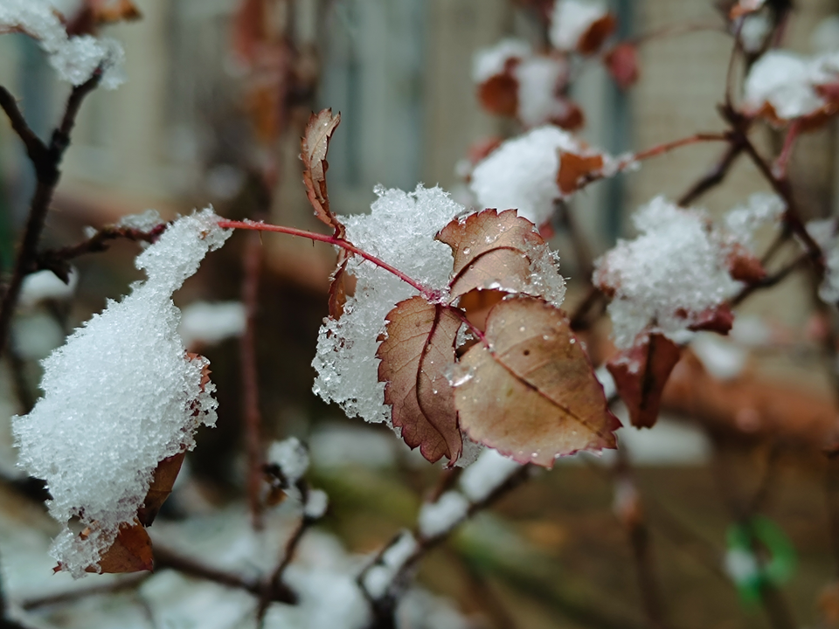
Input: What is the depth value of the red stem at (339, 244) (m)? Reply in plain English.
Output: In camera coordinates, the red stem at (339, 244) has a depth of 0.164 meters.
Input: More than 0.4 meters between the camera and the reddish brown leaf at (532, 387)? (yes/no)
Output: No
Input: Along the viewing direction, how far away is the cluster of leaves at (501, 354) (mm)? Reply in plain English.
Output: The distance from the camera to the cluster of leaves at (501, 354) is 153 millimeters.
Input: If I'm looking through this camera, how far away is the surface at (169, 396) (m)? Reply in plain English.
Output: The depth of the surface at (169, 396) is 0.168 meters.
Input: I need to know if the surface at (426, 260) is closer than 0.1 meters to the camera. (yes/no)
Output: No
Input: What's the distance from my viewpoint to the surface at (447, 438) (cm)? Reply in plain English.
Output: The z-distance from the camera to the surface at (447, 438) is 16.0 centimeters.
